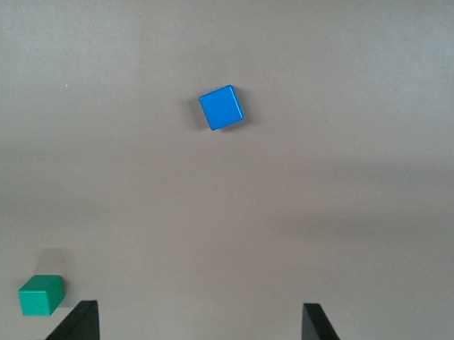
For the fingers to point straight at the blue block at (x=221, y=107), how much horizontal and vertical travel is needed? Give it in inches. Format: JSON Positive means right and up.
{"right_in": 0.3, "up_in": 5.1}

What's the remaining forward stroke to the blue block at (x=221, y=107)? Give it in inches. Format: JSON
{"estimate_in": 13.1}

